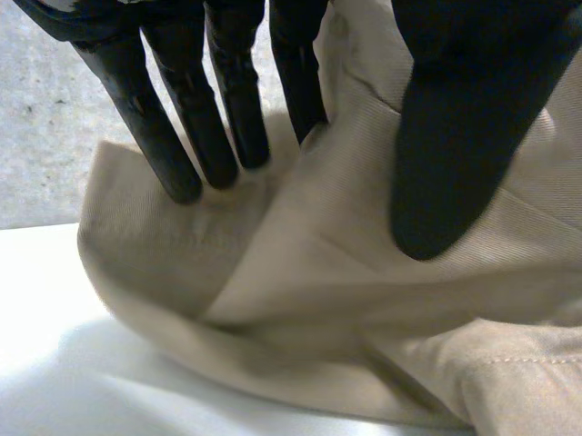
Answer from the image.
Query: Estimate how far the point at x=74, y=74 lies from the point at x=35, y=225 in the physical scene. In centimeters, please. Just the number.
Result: 21.4
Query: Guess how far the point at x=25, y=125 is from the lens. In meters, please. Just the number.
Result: 0.450
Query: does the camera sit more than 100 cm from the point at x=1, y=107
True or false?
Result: False.
